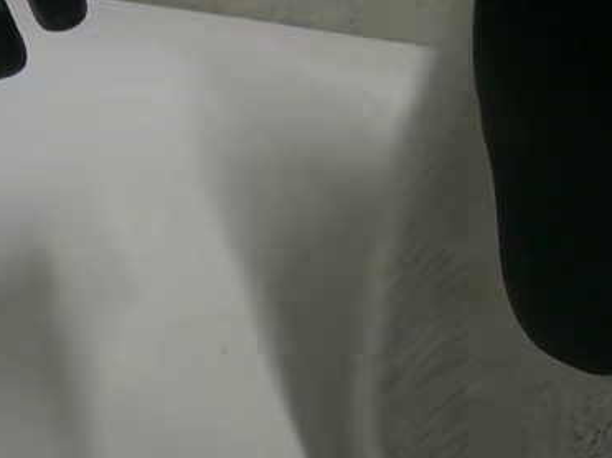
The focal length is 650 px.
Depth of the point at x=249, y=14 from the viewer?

76.1 cm.

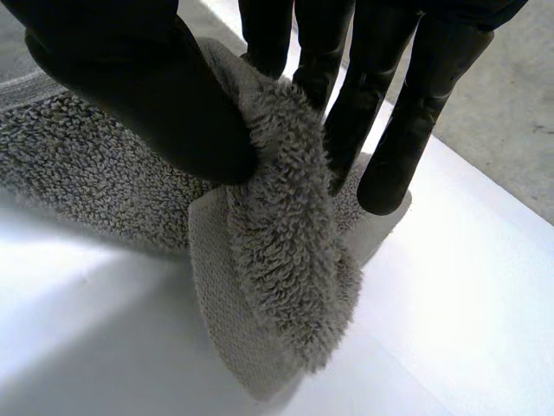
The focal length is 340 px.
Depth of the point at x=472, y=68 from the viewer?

57.3 cm.

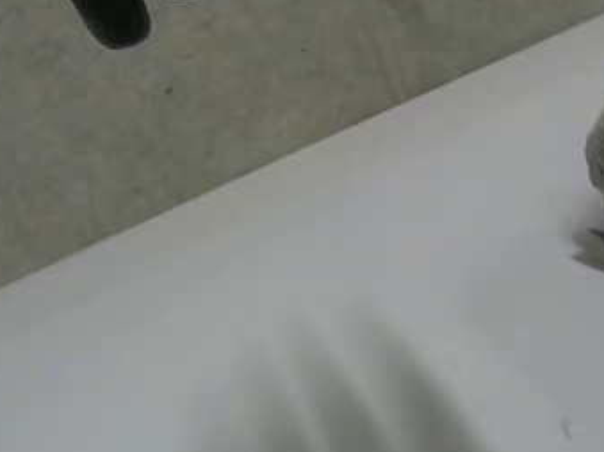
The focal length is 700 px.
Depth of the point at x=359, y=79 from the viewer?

69.6 cm.

